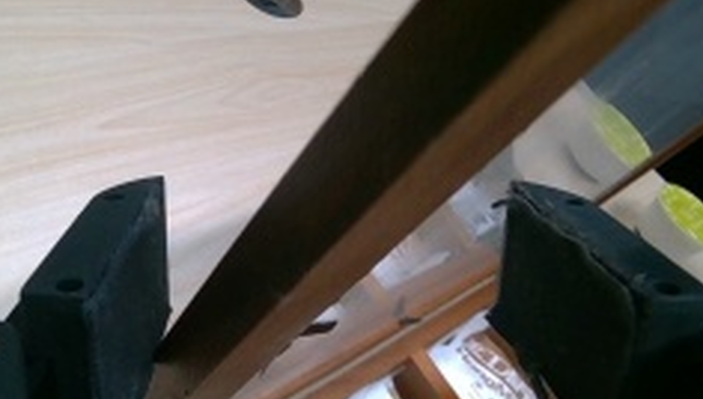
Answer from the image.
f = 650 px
How far is point (195, 105) from me, looking through this camera? Roughly is fine. Tell me briefly.
0.33 m.
checking depth order, point (537, 346) or point (257, 102) nearer the camera? Answer in a sentence.
I'd say point (537, 346).
What's the camera's distance to point (662, 340)? Roughly is fine. Answer in a sentence.
I'd estimate 0.07 m.
Can you see whether point (87, 367) or point (257, 43) is farther from the camera? Tell me briefly.
Point (257, 43).
